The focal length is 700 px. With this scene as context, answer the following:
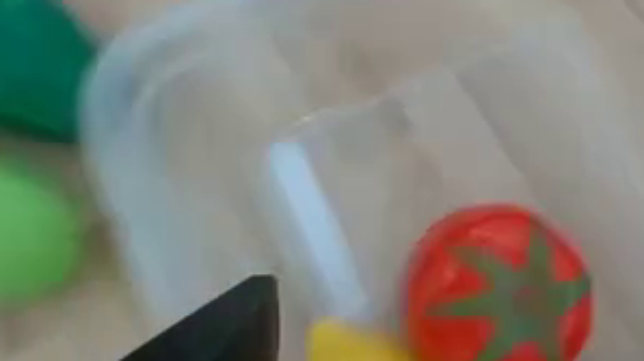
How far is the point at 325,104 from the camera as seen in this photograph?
251 millimetres

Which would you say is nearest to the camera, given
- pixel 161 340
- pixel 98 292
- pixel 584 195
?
pixel 161 340

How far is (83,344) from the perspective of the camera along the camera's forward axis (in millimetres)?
249

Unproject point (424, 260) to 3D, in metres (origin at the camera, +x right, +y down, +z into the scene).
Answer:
(0.029, 0.022, 0.192)

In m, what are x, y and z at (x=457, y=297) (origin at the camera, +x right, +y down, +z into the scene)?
(0.036, 0.031, 0.183)

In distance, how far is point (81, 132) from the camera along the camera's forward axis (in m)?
0.243

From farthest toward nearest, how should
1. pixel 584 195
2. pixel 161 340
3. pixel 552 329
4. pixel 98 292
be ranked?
pixel 98 292, pixel 584 195, pixel 552 329, pixel 161 340

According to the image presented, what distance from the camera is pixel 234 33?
0.653ft

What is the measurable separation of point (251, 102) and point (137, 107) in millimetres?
70

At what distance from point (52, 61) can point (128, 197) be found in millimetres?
75

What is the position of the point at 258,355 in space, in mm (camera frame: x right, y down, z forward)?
(-8, 23, 92)

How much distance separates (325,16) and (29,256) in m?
0.126

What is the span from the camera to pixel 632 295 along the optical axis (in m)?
0.220

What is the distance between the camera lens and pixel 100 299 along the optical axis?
251 millimetres

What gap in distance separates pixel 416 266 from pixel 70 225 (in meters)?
0.109

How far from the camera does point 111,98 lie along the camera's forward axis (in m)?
0.187

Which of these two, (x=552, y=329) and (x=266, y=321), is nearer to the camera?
(x=266, y=321)

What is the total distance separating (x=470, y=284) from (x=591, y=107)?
9.2 cm

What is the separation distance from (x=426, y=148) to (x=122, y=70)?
0.339 ft

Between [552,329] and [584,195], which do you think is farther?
[584,195]

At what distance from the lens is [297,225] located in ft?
0.800

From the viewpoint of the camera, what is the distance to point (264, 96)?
0.255 metres

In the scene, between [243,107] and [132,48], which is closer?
[132,48]
